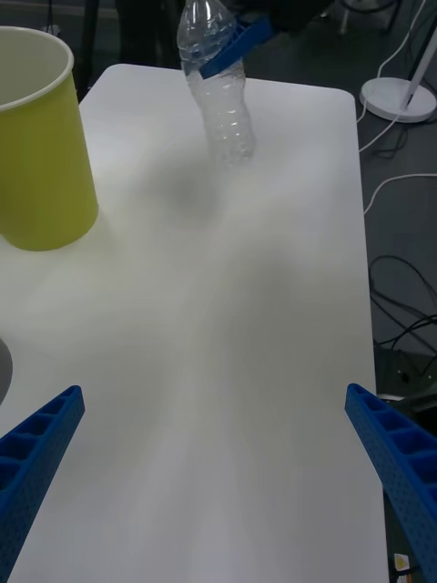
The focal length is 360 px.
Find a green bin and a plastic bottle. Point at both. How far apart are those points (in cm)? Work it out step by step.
Green bin: pixel (42, 173), depth ≈ 44.0 cm
Plastic bottle: pixel (224, 110), depth ≈ 41.0 cm
Gap across the image ≈ 23.3 cm
Depth gap = 44.0 - 41.0 = 3.0 cm
Distance = √(gap across the image² + depth gap²) = √(23.3² + 3.0²) = 23.5 cm
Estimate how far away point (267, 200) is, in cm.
60.1
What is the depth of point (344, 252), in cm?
54.0
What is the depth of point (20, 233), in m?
0.512
